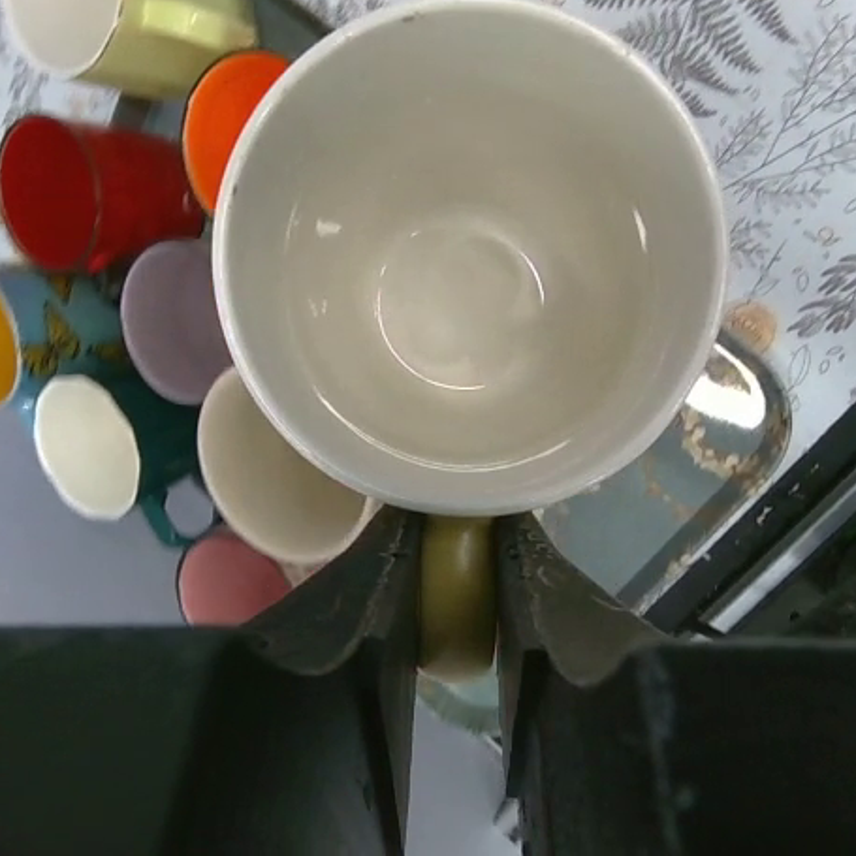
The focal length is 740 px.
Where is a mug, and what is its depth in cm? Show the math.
Position in the image: (136, 23)
Edge pixels: (10, 25), (254, 25)
Apparent size = 254 - 10 = 244 px
Physical size ~ 12.1 cm
Depth = focal length * physical size / apparent size = 740 * 12.1 / 244 = 36.7 cm
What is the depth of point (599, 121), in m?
0.122
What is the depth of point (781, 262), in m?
0.351
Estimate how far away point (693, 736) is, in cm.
3.5
